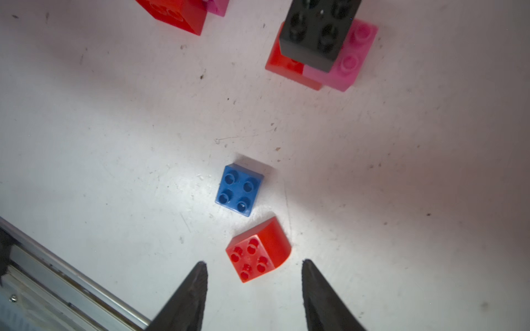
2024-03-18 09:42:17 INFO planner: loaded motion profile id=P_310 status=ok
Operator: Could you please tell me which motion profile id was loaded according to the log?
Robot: The loaded motion profile id was P_310.
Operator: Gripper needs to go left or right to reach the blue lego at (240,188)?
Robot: left
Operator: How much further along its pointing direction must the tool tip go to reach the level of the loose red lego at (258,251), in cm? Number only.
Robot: 4.8
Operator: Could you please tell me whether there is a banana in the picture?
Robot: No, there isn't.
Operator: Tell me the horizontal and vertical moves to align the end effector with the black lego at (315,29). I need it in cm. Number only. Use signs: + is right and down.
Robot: [+3.0, -10.4]
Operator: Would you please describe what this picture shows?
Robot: Several toy building bricks in red, blue, pink and a dark color lie on a pale, speckled surface, with two dark gripper fingers at the bottom edge.
